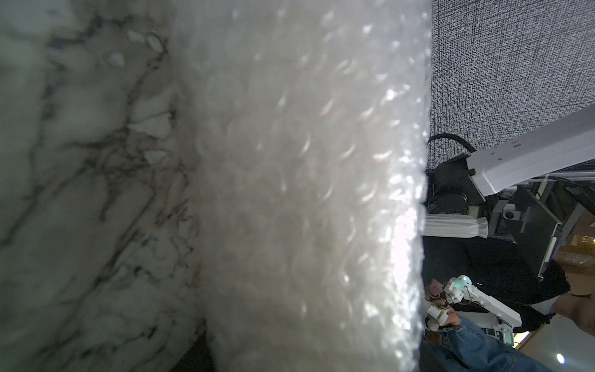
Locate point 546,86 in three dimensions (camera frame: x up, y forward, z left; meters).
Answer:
(0.223, 0.485, -0.571)

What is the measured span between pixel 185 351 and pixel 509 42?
0.715 meters

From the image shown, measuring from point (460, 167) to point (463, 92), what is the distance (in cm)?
32.9

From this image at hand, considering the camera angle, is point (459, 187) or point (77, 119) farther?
point (459, 187)

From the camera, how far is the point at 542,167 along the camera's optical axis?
0.938 ft

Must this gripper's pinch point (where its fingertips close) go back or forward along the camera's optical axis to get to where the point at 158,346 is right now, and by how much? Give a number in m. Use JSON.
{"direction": "back", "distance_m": 0.029}

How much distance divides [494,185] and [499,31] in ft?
1.183

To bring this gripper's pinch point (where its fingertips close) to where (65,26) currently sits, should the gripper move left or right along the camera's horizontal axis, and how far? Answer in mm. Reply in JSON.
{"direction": "left", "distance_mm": 54}

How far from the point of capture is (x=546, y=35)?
1.409 ft

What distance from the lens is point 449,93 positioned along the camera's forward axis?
21.55 inches

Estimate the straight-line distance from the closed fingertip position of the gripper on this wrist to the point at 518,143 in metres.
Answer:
0.384

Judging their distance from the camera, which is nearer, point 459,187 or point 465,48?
point 459,187

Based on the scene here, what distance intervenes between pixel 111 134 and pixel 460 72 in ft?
2.241

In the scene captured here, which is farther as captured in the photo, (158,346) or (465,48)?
(465,48)

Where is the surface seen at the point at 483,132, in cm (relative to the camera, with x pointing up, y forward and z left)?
(14.9, 59.6, -51.8)

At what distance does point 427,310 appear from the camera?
0.476m

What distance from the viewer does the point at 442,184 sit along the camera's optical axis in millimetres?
349

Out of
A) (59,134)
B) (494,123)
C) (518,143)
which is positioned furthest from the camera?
(494,123)

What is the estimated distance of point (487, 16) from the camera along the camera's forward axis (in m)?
0.435

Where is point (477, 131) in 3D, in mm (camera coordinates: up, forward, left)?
(151, 597, -503)

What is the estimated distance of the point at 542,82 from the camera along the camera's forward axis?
19.04 inches

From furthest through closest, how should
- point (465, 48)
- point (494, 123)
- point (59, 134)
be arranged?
point (494, 123)
point (465, 48)
point (59, 134)

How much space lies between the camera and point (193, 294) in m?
0.076

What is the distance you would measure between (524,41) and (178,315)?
72.4cm

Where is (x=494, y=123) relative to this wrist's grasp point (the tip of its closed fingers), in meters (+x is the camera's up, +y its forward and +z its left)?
(0.217, 0.476, -0.527)

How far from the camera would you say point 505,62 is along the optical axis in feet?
1.571

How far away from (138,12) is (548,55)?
28.83 inches
